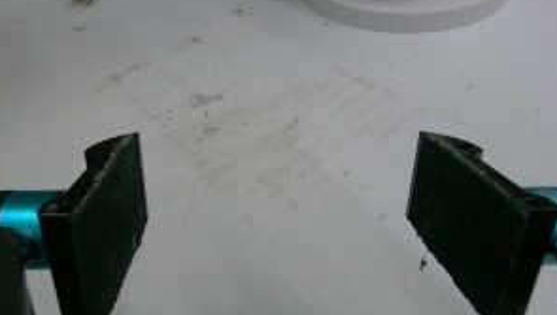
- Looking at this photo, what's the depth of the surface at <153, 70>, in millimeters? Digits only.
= 292
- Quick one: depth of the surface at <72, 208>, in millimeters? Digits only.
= 73
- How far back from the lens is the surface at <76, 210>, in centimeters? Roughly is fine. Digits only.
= 7
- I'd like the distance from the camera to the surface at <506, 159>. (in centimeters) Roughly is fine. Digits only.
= 22
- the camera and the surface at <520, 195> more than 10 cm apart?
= No
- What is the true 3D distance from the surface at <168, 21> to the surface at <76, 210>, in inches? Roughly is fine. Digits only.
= 12
